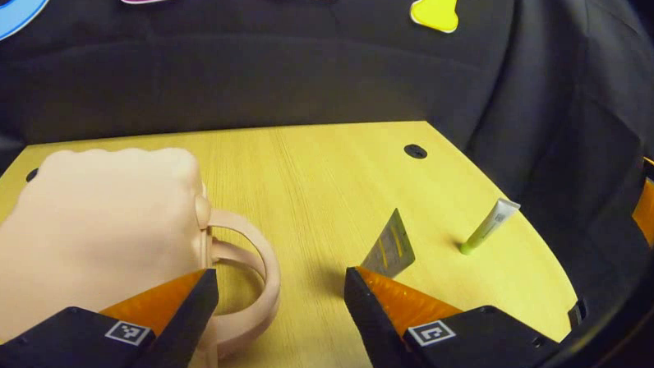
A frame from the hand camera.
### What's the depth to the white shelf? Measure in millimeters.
no white shelf visible

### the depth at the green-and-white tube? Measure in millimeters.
approx. 314 millimeters

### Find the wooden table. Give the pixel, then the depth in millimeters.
column 315, row 181, 433 millimeters

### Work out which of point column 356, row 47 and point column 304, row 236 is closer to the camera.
point column 304, row 236

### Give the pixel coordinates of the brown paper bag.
brown paper bag not visible

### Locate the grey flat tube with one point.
column 392, row 246

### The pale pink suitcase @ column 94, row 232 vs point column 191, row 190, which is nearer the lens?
the pale pink suitcase @ column 94, row 232

